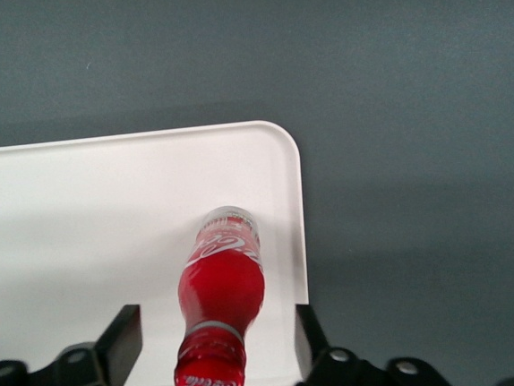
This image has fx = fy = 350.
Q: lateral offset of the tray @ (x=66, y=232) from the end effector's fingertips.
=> Left 0.14 meters.
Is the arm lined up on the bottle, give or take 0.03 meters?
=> Yes.
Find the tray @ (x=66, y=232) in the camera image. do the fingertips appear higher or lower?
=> Lower.
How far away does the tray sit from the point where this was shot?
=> 0.30 meters.
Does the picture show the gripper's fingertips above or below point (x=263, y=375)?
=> Above.
